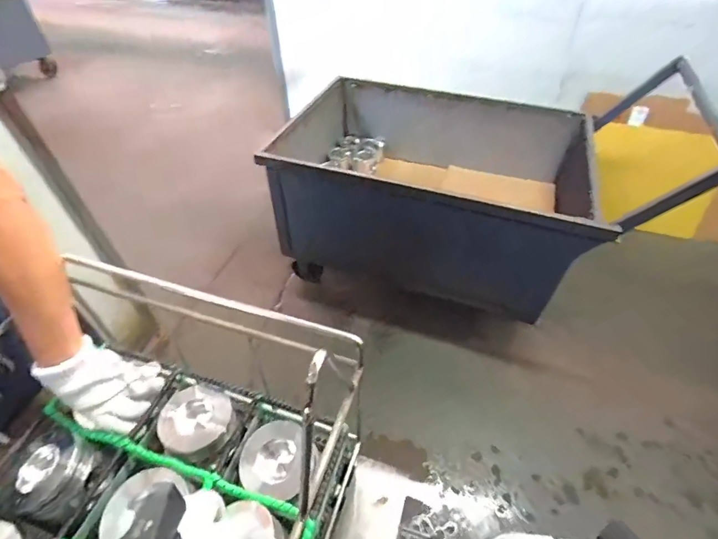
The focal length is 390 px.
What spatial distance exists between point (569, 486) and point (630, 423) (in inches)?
13.84

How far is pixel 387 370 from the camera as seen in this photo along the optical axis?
1517 millimetres

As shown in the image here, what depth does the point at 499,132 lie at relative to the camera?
1.60m

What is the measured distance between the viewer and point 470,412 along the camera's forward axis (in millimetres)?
1364

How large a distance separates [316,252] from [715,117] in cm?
133.8

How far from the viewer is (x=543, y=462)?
52.64 inches

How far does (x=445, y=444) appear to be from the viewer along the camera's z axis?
1.32 meters

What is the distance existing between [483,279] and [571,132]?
0.67 metres

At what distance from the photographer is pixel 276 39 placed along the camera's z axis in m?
2.13

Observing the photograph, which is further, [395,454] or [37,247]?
[395,454]

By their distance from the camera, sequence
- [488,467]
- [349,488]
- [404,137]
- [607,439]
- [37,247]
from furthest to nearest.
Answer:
1. [404,137]
2. [607,439]
3. [488,467]
4. [349,488]
5. [37,247]

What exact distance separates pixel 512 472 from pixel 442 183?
3.967 ft

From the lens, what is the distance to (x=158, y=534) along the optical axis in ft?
0.95

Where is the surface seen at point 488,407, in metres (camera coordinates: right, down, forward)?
(0.481, 0.512, 1.450)

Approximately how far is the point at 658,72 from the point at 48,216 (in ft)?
6.71

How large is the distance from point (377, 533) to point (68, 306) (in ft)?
1.81

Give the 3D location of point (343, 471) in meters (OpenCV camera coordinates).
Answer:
(-0.026, 0.343, 0.664)

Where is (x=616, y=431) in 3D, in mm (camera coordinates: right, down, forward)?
(937, 590, 1419)

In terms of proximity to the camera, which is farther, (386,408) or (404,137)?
(404,137)

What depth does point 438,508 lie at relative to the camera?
3.992 feet

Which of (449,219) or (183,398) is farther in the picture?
(449,219)

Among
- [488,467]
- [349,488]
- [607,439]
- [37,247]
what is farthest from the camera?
[607,439]

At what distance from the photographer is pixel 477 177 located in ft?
5.70
